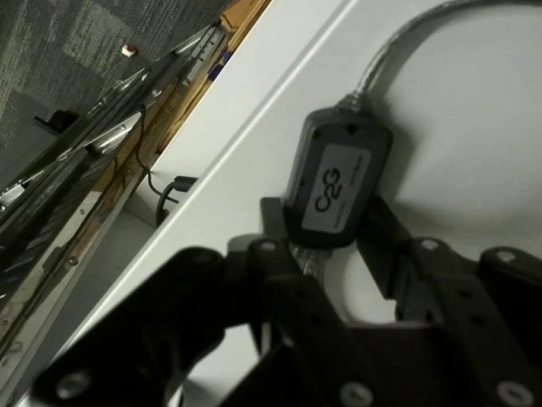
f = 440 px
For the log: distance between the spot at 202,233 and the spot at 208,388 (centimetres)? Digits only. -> 8.0
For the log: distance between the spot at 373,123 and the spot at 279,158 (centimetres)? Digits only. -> 3.8
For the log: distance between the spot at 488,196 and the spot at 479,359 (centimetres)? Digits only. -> 11.4
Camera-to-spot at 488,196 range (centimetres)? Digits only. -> 17.6
